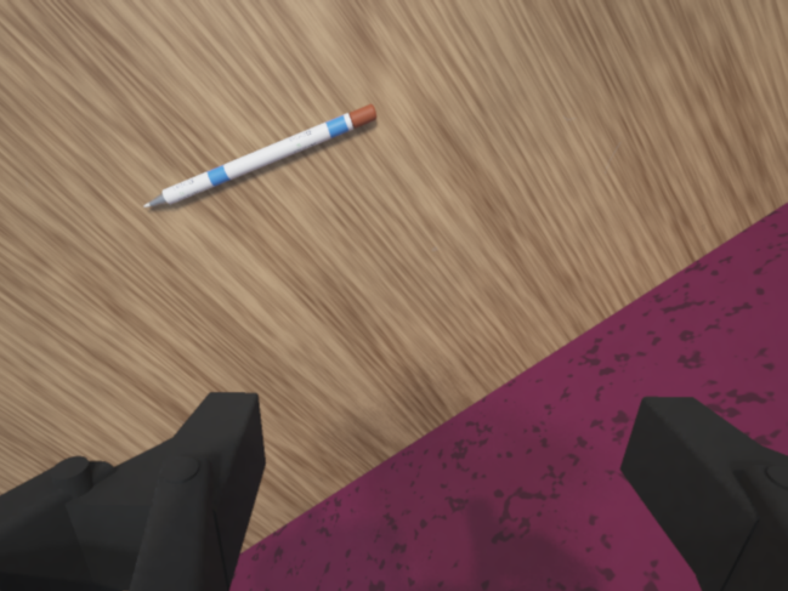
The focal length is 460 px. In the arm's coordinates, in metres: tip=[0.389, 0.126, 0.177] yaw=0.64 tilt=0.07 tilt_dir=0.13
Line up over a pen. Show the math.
Pen: pixel (266, 155)
Going straight down, the gripper lands at: (370, 205)
Offset right in the image ≈ -0.054 m
Offset up in the image ≈ 0.028 m
Image right, in the arm's axes = (cos(yaw), sin(yaw)) = (cos(0.64), sin(0.64)) = (0.802, 0.597)
Image up, in the arm's axes = (-sin(yaw), cos(yaw)) = (-0.597, 0.802)
Move = offset right × image right + offset up × image up = -0.054 × (0.802, 0.597) + 0.028 × (-0.597, 0.802) = (-0.060, -0.010) m
New position = tip + move = (0.389, 0.126) + (-0.060, -0.010) = (0.329, 0.116) m
Length of the move = √((-0.060)² + (-0.010)²) = 0.061 m
Lined up to begin with (within 0.02 m)? 0.061 ≥ 0.02, so no
